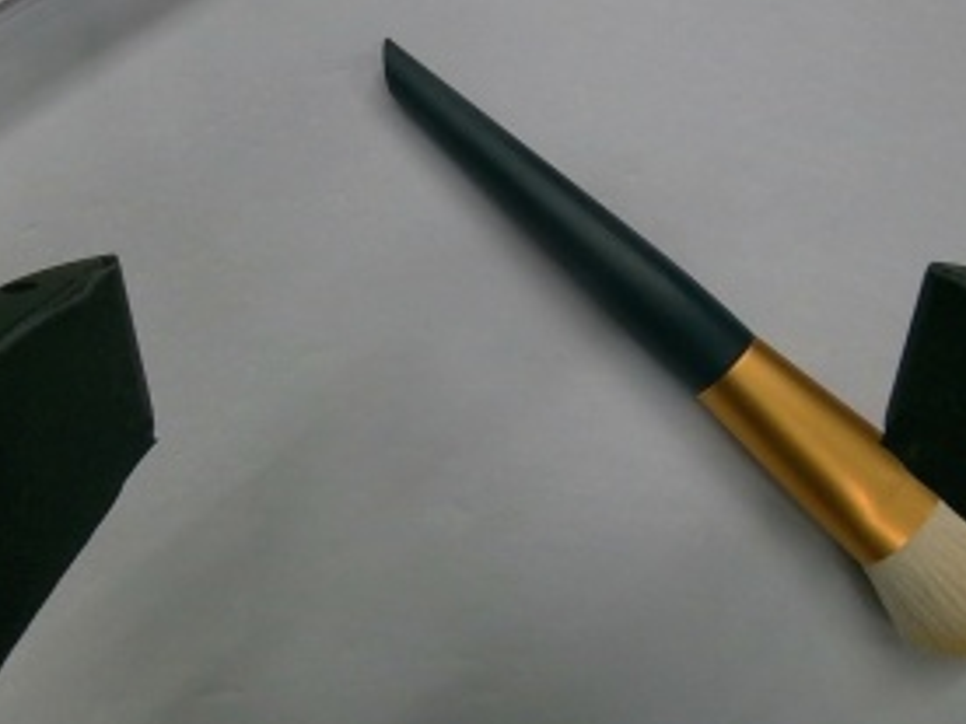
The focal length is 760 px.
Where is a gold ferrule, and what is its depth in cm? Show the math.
Pixel: (792, 424)
Opposite edges: (735, 364), (908, 537)
Apparent span = sqrt((908 - 735)^2 + (537 - 364)^2) = 245 px
Real span: about 4.6 cm
Depth = focal length * real span / apparent span = 760 * 4.6 / 245 = 14.3 cm
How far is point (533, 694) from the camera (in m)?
0.146
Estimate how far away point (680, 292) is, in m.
0.151
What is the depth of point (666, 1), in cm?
18.3
